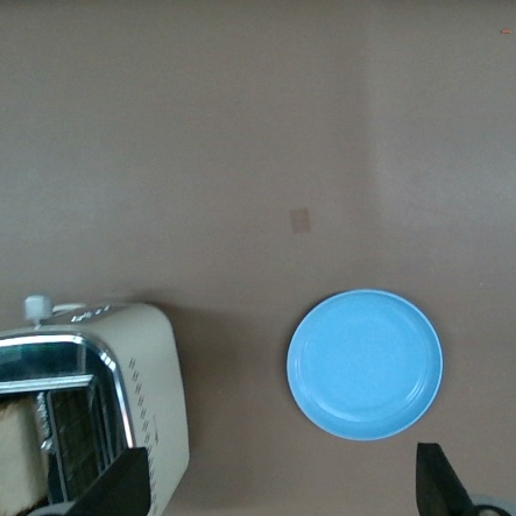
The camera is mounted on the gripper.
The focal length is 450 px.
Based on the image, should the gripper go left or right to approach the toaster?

left

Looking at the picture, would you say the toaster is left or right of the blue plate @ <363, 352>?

left

